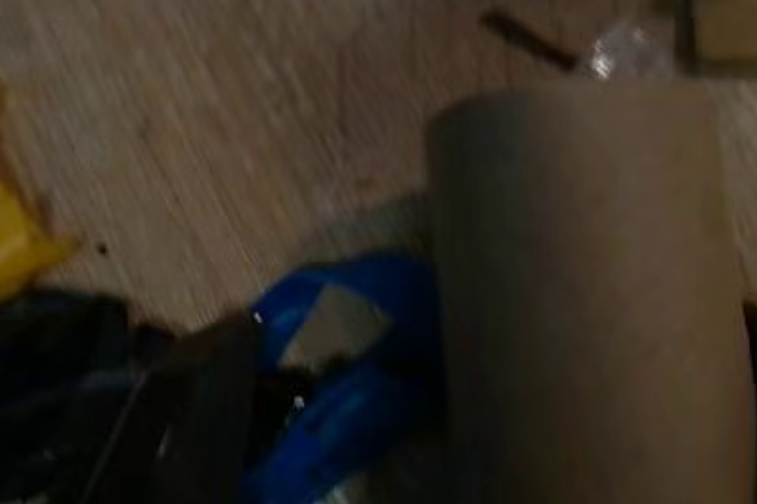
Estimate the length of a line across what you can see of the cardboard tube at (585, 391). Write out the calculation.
Actual size ≈ 3.4 cm
Opposite edges: (450, 403), (749, 378)
Size in pixels = √((749 − 450)² + (403 − 378)²) = 300 px
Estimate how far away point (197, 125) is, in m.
0.124
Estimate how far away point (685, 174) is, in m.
0.090
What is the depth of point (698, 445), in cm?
7.8
